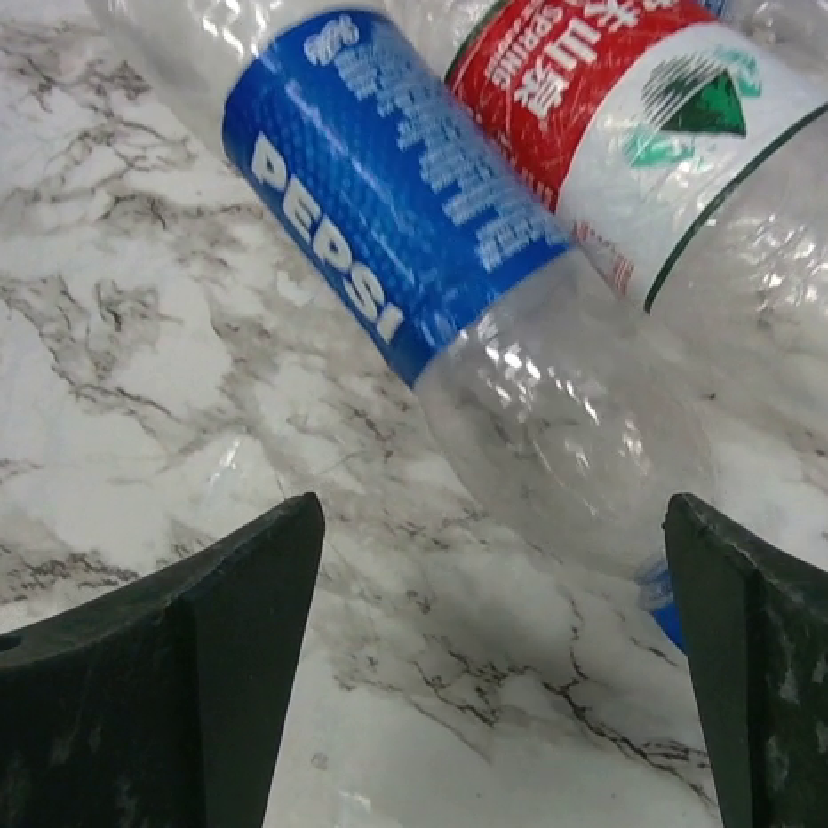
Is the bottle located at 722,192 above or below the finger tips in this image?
above
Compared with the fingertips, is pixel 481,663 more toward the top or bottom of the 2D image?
bottom
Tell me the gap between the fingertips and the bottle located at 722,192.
8.8 centimeters
